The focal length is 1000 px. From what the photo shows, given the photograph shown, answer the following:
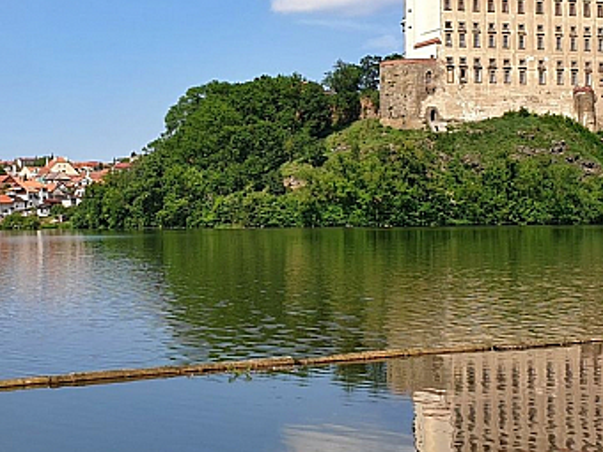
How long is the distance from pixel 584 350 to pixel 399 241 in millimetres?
45193

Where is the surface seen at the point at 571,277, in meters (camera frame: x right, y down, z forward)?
(9.94, 1.86, 38.93)

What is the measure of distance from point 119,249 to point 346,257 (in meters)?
20.8

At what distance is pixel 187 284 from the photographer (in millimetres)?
37838

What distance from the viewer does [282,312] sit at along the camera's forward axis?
93.5 ft

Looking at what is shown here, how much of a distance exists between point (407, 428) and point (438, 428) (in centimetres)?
44

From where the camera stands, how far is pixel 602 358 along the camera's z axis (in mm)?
20285

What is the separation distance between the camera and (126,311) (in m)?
29.8

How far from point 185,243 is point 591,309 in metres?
45.1

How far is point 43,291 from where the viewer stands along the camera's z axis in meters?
36.7

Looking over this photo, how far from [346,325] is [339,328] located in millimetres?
666

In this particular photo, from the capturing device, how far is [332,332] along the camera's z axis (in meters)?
24.4

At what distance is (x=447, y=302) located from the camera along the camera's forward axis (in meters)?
30.6

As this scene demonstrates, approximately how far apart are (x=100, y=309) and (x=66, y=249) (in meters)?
39.7

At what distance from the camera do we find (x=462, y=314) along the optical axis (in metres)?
27.5

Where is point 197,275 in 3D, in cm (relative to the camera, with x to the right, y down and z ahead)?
(-440, 206, 4202)

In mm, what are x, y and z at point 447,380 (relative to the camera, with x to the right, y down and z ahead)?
(2506, 2677, 18152)

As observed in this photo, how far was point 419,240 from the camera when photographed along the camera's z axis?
68.7 m
